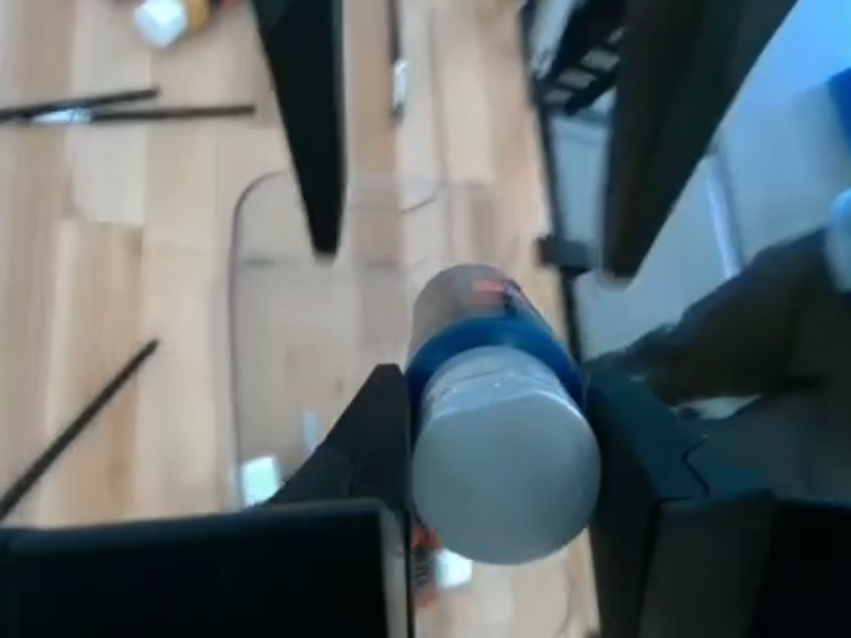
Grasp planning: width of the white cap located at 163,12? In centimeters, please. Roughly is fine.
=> roughly 3 centimeters
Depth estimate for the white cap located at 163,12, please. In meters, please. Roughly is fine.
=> The depth is 0.39 meters.
